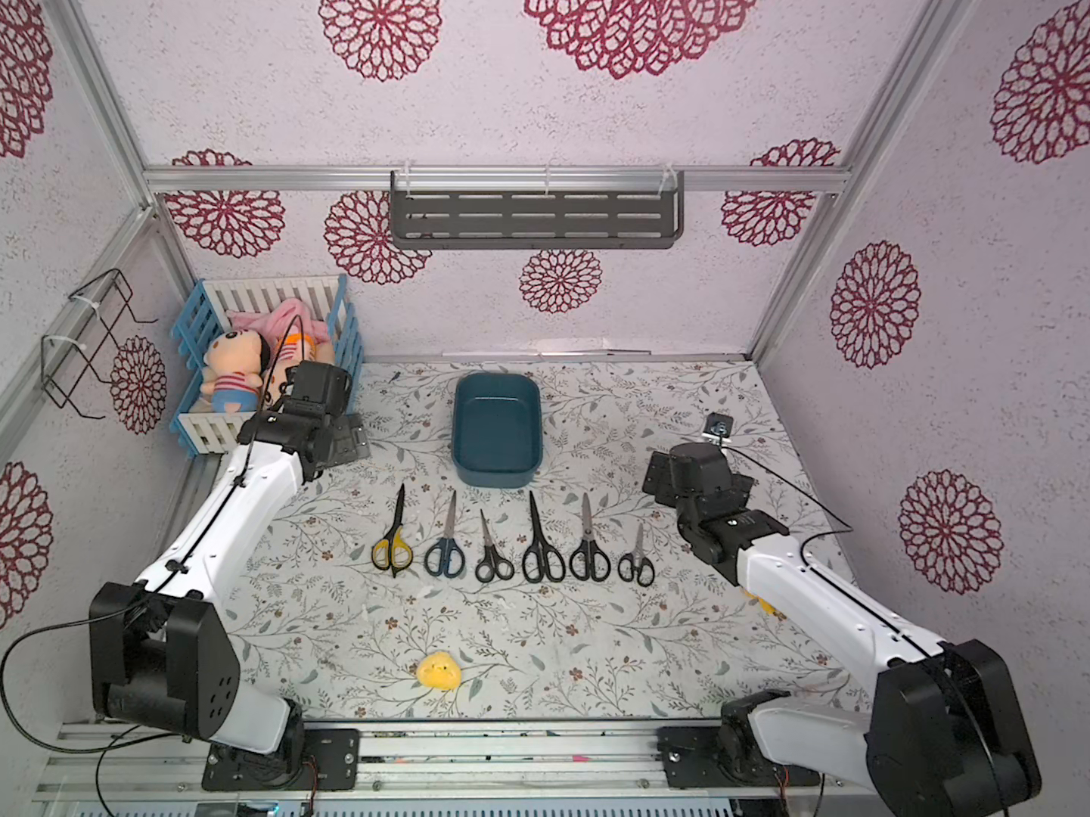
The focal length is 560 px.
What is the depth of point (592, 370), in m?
1.23
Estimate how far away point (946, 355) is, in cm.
79.7
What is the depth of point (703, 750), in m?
0.76
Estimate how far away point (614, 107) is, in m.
0.90
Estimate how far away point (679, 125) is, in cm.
91.9
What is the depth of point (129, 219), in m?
0.94
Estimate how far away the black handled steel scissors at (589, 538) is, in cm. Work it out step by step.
Real span ~ 13.8 cm
Endpoints: (589, 500), (589, 577)
Apparent span = 577 - 500 = 77 px
Depth = focal length * real span / apparent span = 560 * 13.8 / 77 = 100.4 cm
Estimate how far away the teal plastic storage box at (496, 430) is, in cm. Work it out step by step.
Real span ~ 17.6 cm
Endpoints: (451, 430), (541, 430)
Apparent span = 541 - 451 = 90 px
Depth = focal length * real span / apparent span = 560 * 17.6 / 90 = 109.5 cm
